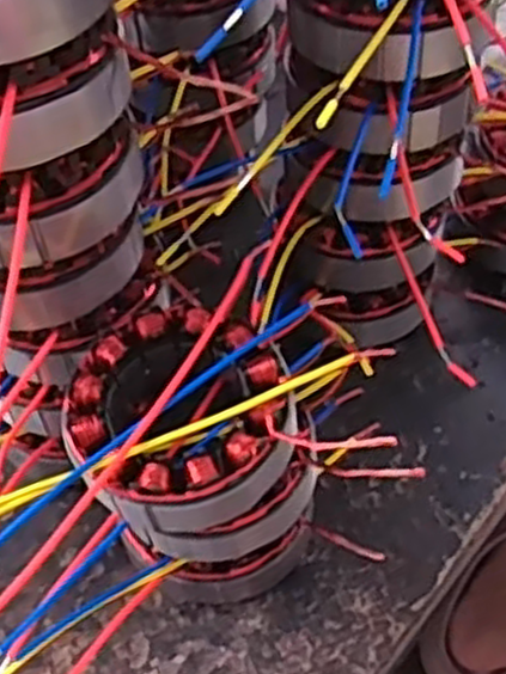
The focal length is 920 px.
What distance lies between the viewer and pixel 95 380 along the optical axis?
14.05 inches

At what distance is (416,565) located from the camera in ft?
1.37

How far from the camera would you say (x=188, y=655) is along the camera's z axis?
398 mm

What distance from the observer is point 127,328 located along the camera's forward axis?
1.225ft

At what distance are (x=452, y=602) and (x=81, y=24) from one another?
60.2 cm

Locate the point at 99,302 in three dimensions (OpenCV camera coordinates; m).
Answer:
(-0.062, -0.013, 0.373)

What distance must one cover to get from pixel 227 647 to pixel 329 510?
0.08 metres

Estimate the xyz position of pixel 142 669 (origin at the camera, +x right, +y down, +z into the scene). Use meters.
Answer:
(-0.048, 0.144, 0.396)

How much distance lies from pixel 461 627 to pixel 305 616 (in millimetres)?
387

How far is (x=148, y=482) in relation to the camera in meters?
0.33

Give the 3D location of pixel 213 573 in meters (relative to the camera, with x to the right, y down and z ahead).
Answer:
(-0.017, 0.100, 0.388)

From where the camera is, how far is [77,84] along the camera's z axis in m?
0.30

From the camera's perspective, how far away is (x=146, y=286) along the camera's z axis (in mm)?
392

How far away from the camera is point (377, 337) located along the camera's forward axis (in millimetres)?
486

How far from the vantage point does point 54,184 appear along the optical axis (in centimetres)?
32.2

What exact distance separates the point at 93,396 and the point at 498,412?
22.0cm
